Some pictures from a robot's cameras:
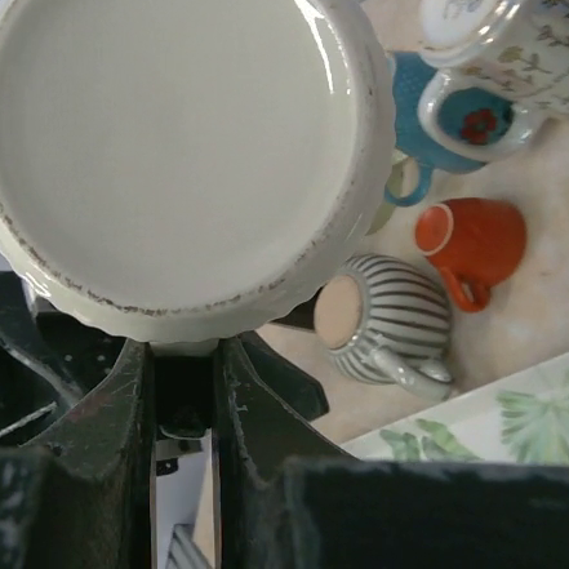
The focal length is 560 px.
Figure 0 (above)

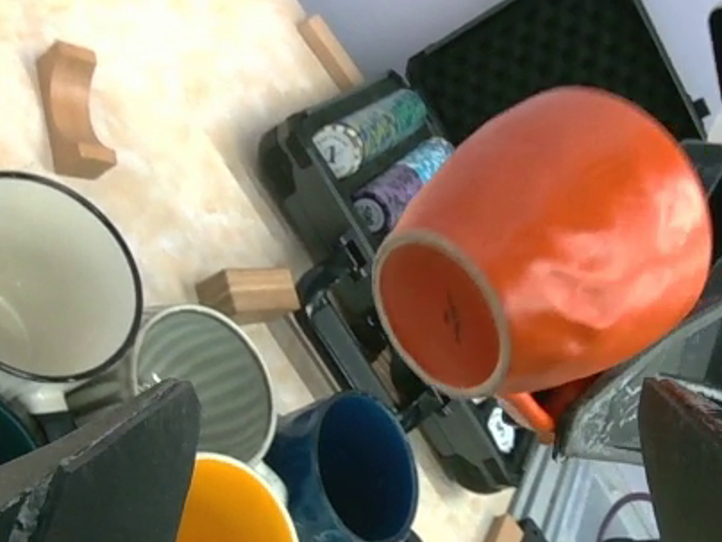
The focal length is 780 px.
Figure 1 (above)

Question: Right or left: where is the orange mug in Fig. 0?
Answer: right

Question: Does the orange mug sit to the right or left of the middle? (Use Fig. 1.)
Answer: right

